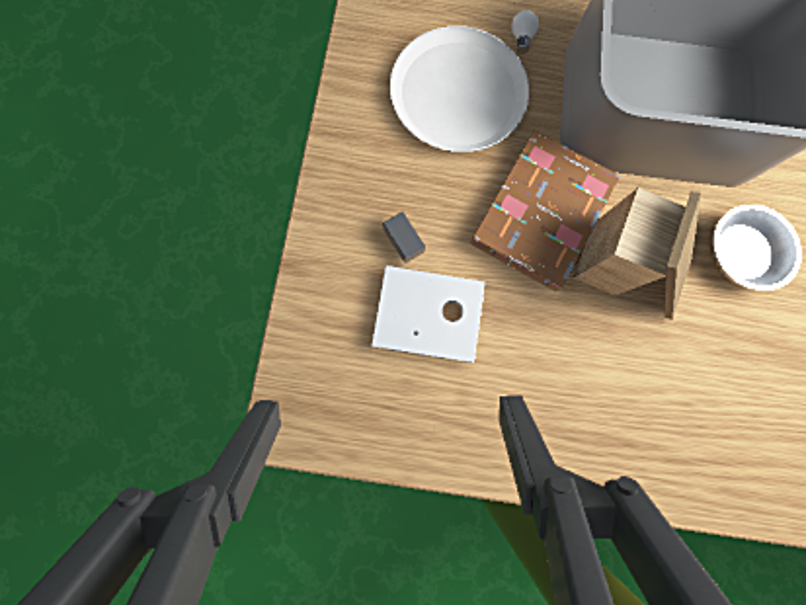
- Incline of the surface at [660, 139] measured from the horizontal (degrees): 90
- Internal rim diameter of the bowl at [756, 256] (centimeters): 8
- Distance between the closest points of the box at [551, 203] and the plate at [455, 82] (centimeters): 2
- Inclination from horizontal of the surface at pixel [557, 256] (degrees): 0
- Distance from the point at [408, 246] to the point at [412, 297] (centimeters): 5
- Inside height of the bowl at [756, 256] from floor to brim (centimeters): 2
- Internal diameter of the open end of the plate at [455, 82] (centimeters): 15
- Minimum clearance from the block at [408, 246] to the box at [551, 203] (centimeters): 5
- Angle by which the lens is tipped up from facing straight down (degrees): 8
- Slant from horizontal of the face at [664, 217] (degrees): 0
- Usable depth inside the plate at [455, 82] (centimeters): 1
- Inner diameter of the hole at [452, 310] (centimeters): 2
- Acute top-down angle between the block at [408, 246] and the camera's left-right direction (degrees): 58
